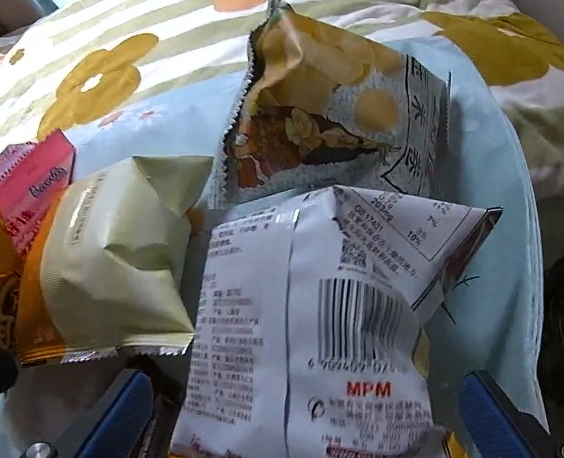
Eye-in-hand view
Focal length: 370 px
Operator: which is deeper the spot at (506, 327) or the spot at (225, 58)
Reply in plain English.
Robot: When the spot at (506, 327) and the spot at (225, 58) are compared by camera distance, the farther is the spot at (225, 58).
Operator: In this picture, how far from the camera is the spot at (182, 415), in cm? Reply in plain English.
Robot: The depth of the spot at (182, 415) is 11.7 cm.
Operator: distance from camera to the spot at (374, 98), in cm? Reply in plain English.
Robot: The distance from the camera to the spot at (374, 98) is 12.9 cm.
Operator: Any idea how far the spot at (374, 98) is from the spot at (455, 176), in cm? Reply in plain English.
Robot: Going straight from the spot at (374, 98) to the spot at (455, 176) covers 7.5 cm.
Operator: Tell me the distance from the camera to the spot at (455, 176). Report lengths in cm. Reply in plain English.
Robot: Along the camera's viewing axis, the spot at (455, 176) is 17.4 cm out.
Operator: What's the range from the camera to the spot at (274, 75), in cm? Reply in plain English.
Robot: Seen from the camera, the spot at (274, 75) lies at a depth of 13.5 cm.
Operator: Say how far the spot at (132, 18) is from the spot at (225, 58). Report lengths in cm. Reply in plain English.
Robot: distance from the spot at (132, 18) to the spot at (225, 58) is roughly 36.5 cm
